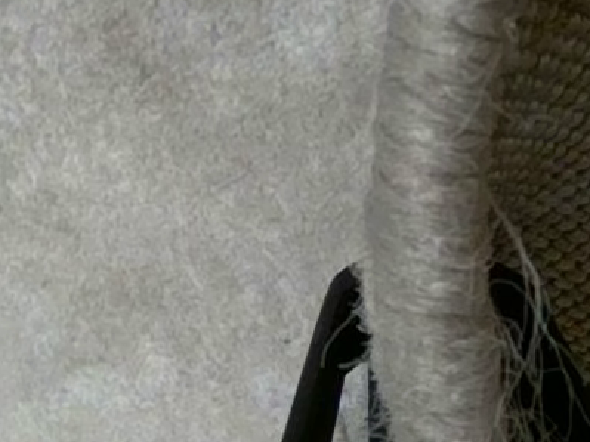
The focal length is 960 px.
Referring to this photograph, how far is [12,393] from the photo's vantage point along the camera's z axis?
42.6cm

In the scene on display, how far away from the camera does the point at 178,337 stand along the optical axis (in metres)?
0.361

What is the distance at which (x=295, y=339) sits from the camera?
0.334 m

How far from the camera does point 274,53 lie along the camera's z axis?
0.276 m

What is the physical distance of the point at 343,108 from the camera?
0.901 ft

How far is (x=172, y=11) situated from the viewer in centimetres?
28.3

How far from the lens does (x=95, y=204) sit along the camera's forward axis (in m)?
0.339
